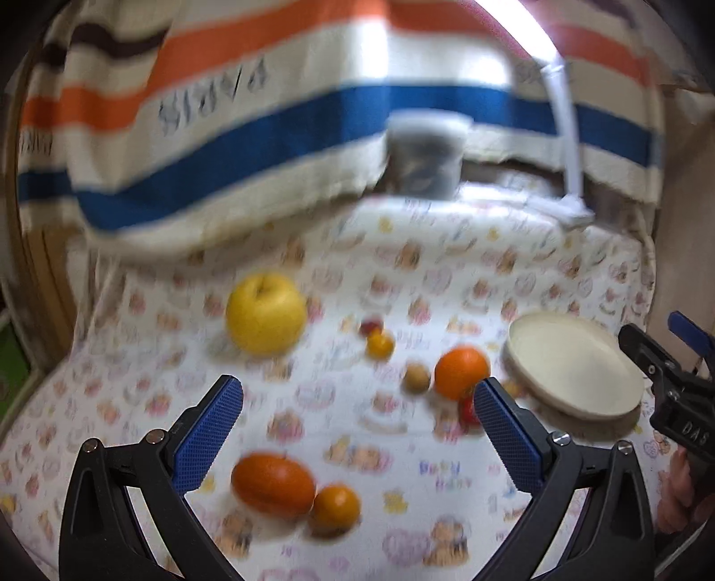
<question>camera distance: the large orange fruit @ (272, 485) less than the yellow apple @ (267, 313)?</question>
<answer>Yep</answer>
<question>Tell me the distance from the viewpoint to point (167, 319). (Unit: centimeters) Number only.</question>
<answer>31.7</answer>
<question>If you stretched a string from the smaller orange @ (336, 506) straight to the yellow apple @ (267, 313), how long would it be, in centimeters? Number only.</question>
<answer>17.5</answer>
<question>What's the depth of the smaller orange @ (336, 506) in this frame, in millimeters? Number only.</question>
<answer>120</answer>
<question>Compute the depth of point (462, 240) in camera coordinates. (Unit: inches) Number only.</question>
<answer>11.7</answer>
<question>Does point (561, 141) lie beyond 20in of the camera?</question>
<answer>Nope</answer>
